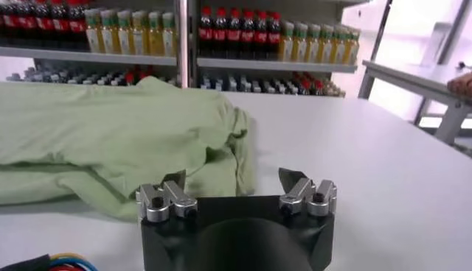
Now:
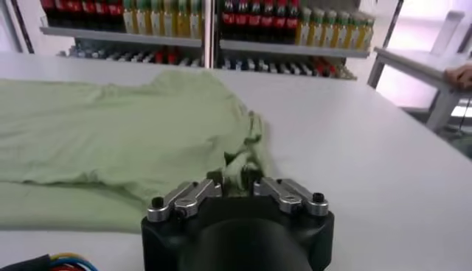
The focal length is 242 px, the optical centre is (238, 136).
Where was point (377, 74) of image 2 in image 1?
[367, 88]
